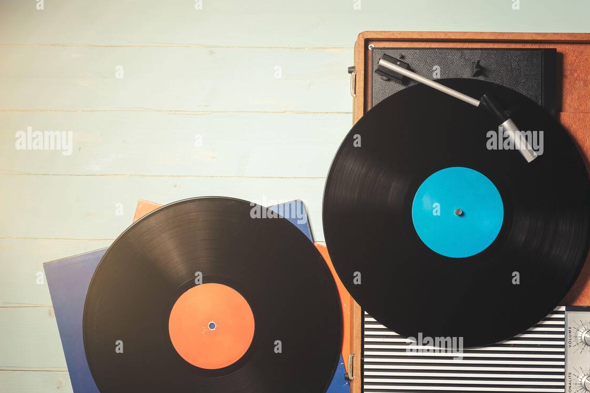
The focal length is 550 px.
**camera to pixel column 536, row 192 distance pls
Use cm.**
59.8 cm.

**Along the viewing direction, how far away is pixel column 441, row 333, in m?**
0.599 m.

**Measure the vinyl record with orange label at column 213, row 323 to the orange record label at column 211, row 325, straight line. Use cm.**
0.4 cm.

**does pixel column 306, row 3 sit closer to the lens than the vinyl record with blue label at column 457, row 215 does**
No.

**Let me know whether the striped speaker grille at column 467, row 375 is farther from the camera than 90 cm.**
No.

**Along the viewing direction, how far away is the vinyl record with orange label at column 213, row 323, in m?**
0.658 m.

